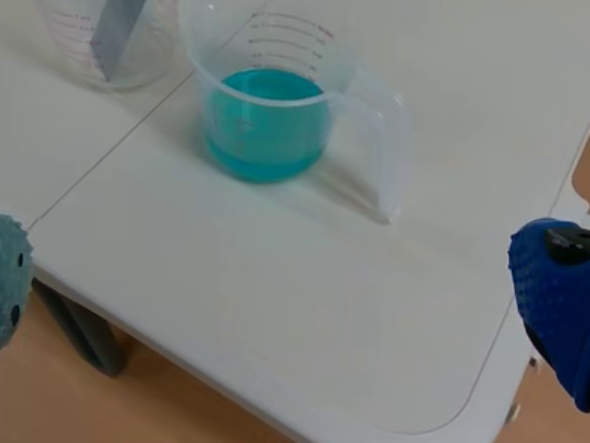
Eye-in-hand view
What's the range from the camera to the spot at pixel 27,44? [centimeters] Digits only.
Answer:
41.7
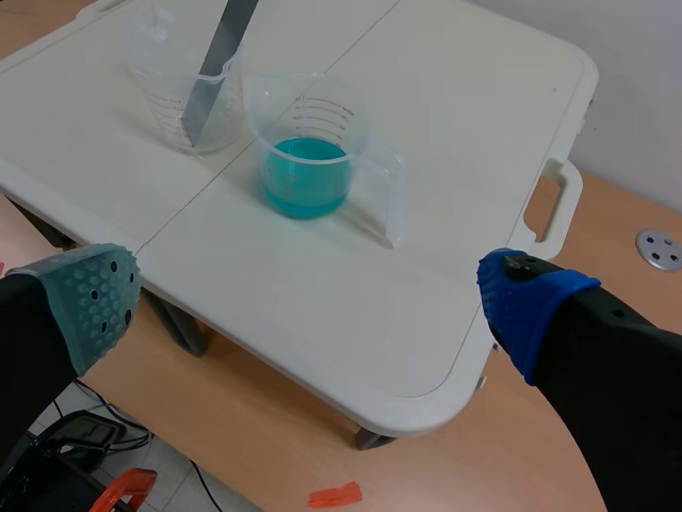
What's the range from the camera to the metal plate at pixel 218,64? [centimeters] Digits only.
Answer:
34.3
